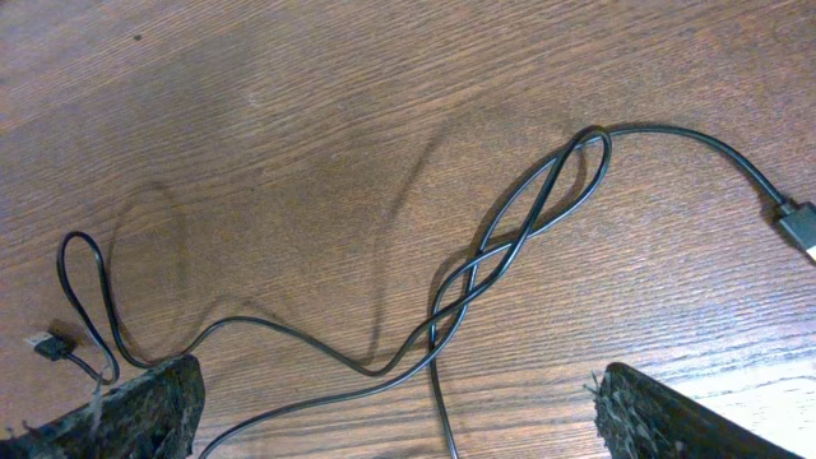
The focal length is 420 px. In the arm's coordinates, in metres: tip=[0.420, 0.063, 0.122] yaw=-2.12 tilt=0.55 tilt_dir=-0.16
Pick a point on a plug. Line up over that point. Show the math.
Plug: at (52, 346)
Where the gripper would land: (460, 313)
Gap right in the image ≈ -0.274 m
Gap up in the image ≈ -0.031 m
Image right, in the arm's axes = (cos(yaw), sin(yaw)) = (cos(-2.12), sin(-2.12)) = (-0.522, -0.853)
Image up, in the arm's axes = (-sin(yaw), cos(yaw)) = (0.853, -0.522)
Move = gap right * image right + gap up * image up = -0.274 * (-0.522, -0.853) + (-0.031) * (0.853, -0.522) = (0.117, 0.250) m
New position = tip + move = (0.420, 0.063) + (0.117, 0.250) = (0.537, 0.313) m
Distance to move = sqrt(0.117^2 + 0.250^2) = 0.276 m
Lined up before moving (within 0.02 m)? 0.276 >= 0.02, so no
